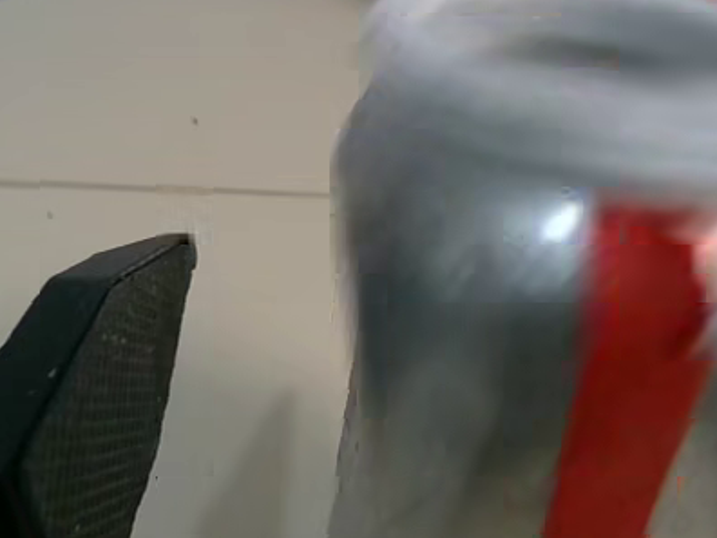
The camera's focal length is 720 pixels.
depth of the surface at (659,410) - 6.2cm.
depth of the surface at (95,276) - 7.8cm.
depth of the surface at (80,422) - 6.8cm.
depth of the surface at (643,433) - 6.3cm.
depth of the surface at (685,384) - 6.1cm.
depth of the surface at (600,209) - 6.0cm.
